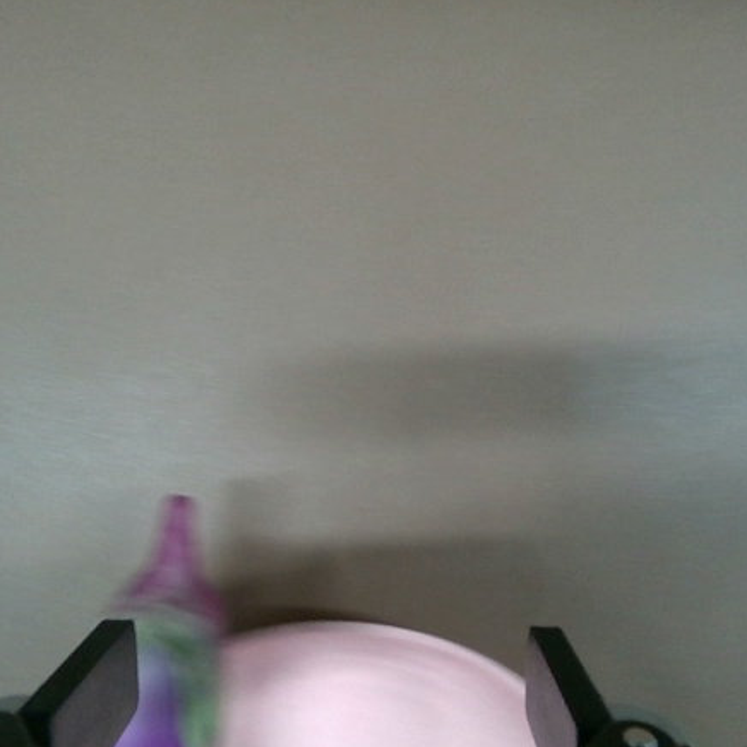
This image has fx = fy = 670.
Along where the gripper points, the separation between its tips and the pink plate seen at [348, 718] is 55mm.
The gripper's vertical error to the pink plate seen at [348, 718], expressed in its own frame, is 46mm down.
